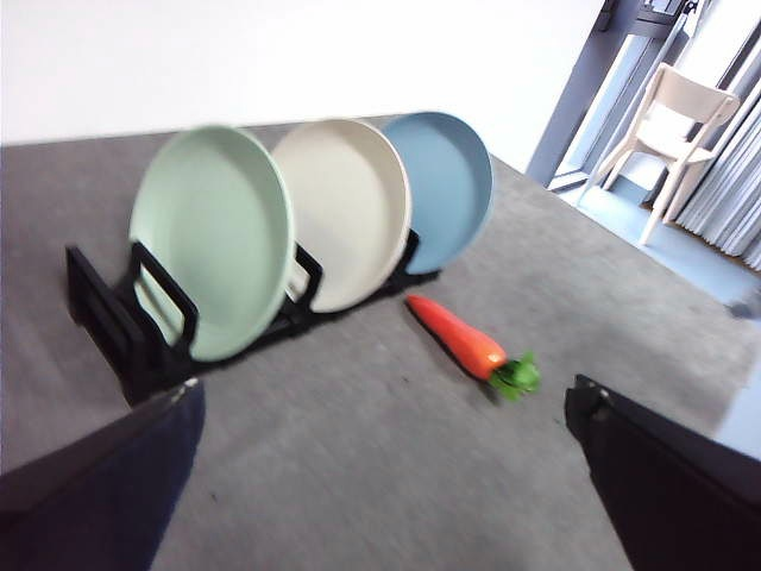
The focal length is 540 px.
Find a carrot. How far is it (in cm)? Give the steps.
Location: (473, 350)
Opposite edges: (422, 323), (537, 385)
Size in the image = sqrt((537 - 422)^2 + (385 - 323)^2) = 131 px
Physical size: about 14.4 cm
Depth = focal length * physical size / size in the image = 540 * 14.4 / 131 = 59.4 cm
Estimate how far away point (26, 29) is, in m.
0.598
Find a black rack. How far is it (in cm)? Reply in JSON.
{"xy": [149, 365], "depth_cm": 45.1}
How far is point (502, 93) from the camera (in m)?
1.401
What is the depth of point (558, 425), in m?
0.563
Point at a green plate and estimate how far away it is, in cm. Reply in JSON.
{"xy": [212, 214], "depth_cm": 50.0}
